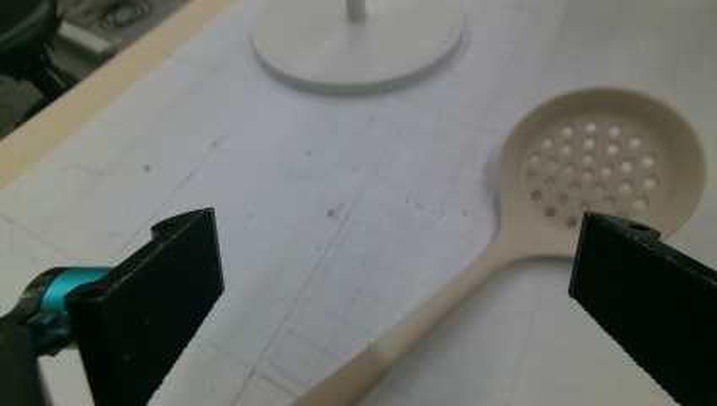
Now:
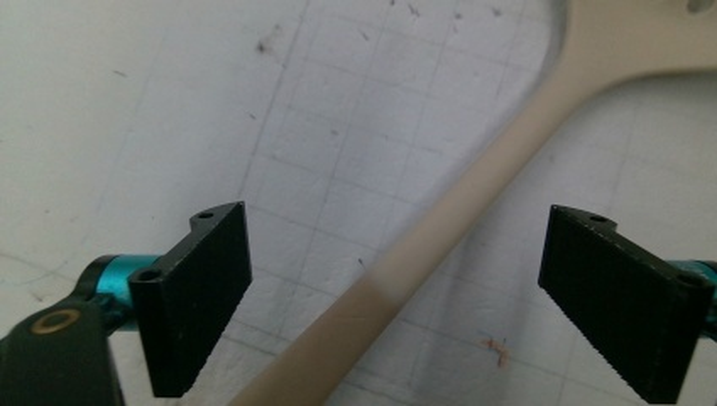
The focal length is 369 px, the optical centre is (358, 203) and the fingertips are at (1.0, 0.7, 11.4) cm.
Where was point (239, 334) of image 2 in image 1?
[281, 381]
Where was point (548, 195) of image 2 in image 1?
[490, 318]
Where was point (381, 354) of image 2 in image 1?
out of view
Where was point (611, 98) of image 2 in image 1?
[528, 266]
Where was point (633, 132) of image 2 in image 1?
[542, 289]
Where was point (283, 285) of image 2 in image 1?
[316, 352]
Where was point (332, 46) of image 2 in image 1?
[370, 218]
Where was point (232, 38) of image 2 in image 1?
[315, 206]
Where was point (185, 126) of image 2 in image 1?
[278, 248]
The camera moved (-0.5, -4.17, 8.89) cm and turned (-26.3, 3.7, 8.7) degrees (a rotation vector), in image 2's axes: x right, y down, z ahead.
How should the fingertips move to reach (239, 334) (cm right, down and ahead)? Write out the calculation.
Match in image 1: (281, 381)
Lens distortion: small
With the camera's turn undone = (281, 381) rotated by (26.3, -3.7, -8.7) degrees = (278, 211)
Parallax in y = 211 - 334 = -123 px
Pixels from centre = 211 - 203 = 8 px
Depth = (focal length × move down - pixels from centre × move ahead) / parallax = (369 × (-4.17) - 8 × 8.89) / (-123) = (-1538.73 - 71.12) / (-123) = -1609.85 / (-123) = 13.1 cm
Right of the camera = (x - centre x) × depth / focal length = (239 - 358) × 13.1 / 369 = -4.2 cm
Down from the camera = (y - centre y) × depth / focal length = (334 - 203) × 13.1 / 369 = 4.7 cm
From the fingertips = (right, down, depth) - fingertips = (-4.2, 4.7, 13.1) - (1.0, 0.7, 11.4) = (-5.2, 4.0, 1.7) cm
Would closing now pinch that exact spot? no
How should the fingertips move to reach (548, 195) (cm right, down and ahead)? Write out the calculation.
Match in image 1: (490, 318)
Lens distortion: small
With the camera's turn undone = (490, 318) rotated by (26.3, -3.7, -8.7) degrees = (463, 126)
Parallax in x = 463 - 548 = -85 px
Pixels from centre = 463 - 358 = 105 px
Depth = (focal length × move right - pixels from centre × move ahead) / parallax = (369 × (-0.5) - 105 × 8.89) / (-85) = (-184.5 - 933.45) / (-85) = -1117.95 / (-85) = 13.2 cm
Right of the camera = (x - centre x) × depth / focal length = (548 - 358) × 13.2 / 369 = 6.8 cm
Down from the camera = (y - centre y) × depth / focal length = (195 - 203) × 13.2 / 369 = -0.3 cm
From the fingertips = (right, down, depth) - fingertips = (6.8, -0.3, 13.2) - (1.0, 0.7, 11.4) = (5.8, -1.0, 1.8) cm
Would closing now pinch that exact spot? no
